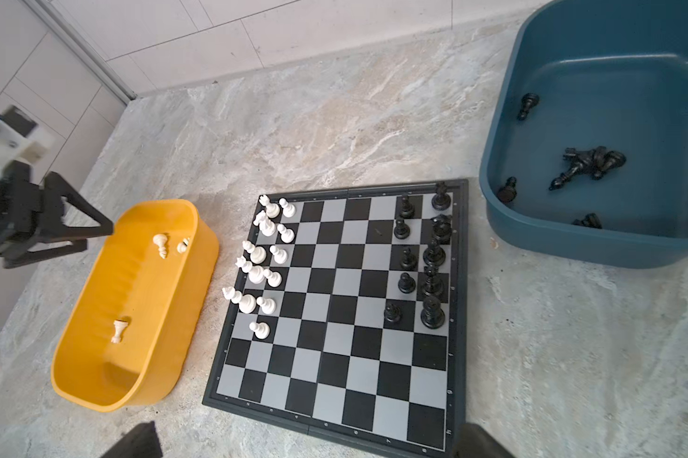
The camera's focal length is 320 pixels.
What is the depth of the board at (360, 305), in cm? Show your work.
Real span ≈ 24.8 cm
Opposite edges: (327, 438), (391, 185)
Span in pixels = sqrt((391 - 327)^2 + (438 - 185)^2) = 261 px
Depth = focal length * real span / span in pixels = 320 * 24.8 / 261 = 30.4 cm
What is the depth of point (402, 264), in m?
0.307
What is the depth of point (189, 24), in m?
0.588
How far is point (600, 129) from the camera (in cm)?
30.8
